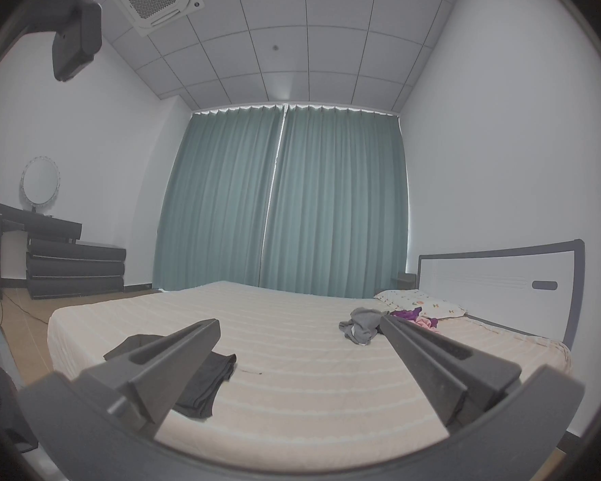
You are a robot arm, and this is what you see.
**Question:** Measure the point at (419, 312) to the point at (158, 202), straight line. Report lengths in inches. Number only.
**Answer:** 120.3

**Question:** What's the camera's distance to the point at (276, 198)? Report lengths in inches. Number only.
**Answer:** 80.7

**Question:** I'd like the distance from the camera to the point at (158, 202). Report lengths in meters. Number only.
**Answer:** 2.064

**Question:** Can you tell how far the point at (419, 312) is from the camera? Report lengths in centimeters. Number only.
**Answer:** 73.5

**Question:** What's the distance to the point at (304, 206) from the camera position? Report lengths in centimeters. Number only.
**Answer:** 202.2

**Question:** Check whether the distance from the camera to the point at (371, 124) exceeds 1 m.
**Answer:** Yes

